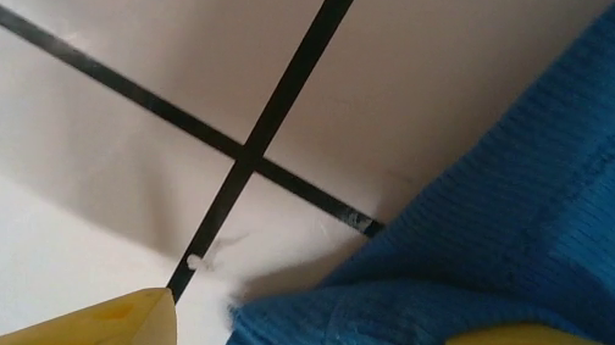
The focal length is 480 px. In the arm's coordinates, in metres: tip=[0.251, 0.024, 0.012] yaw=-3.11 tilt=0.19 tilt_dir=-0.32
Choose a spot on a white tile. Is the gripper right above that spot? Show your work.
White tile: at (76, 26)
Going straight down, the gripper lands at: (290, 303)
Gap right in the picture ≈ -0.040 m
Gap up in the picture ≈ 0.053 m
Picture right, in the arm's axes = (cos(yaw), sin(yaw)) = (cos(-3.11), sin(-3.11)) = (-1.000, -0.032)
Picture up, in the arm's axes = (-sin(yaw), cos(yaw)) = (0.032, -1.000)
Move = gap right · picture right + gap up · picture up = -0.040 · (-1.000, -0.032) + 0.053 · (0.032, -1.000) = (0.042, -0.052) m
Target = tip + move = (0.251, 0.024) + (0.042, -0.052) = (0.293, -0.028) m
Distance to move = √(0.042² + (-0.052)²) = 0.067 m
Lined up (within 0.02 m)? 0.067 ≥ 0.02, so no
